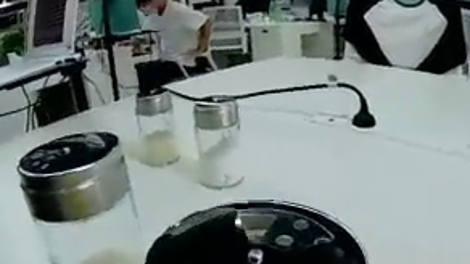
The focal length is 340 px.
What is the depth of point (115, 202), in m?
0.14
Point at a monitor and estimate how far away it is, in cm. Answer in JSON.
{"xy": [52, 10], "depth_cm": 71.6}
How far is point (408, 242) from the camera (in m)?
0.25
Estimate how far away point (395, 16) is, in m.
1.10
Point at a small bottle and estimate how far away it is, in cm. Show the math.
Position in the image: (218, 119)
Opposite edges: (215, 101), (222, 188)
Size in the image = √((222 - 215)² + (188 - 101)²) = 87 px
Actual size ≈ 8.9 cm
Distance = focal length × actual size / size in the image = 340 × 8.9 / 87 = 34.8 cm
